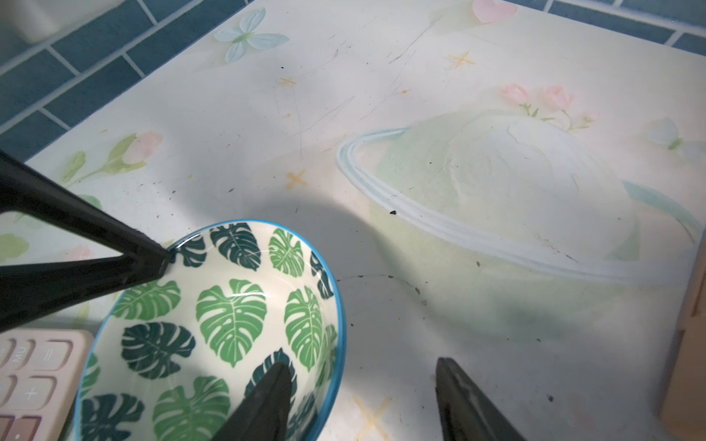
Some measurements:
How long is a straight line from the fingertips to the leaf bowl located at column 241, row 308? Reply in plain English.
Estimated at 9.5 centimetres.
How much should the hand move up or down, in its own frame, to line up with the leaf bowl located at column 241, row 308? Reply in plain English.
Go 2.5 centimetres down.
